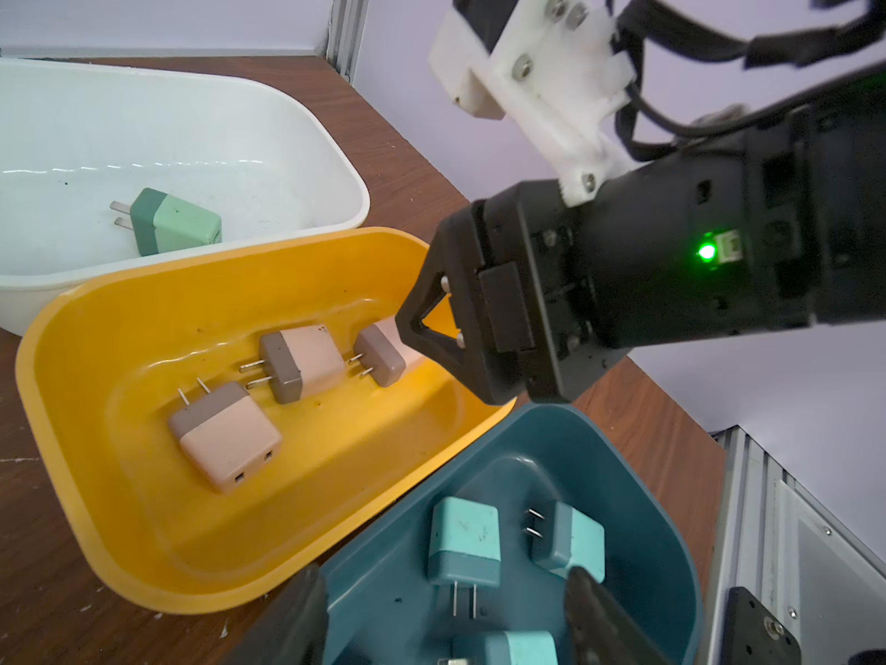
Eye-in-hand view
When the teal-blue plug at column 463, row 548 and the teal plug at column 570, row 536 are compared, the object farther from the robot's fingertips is the teal plug.
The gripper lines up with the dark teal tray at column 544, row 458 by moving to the right.
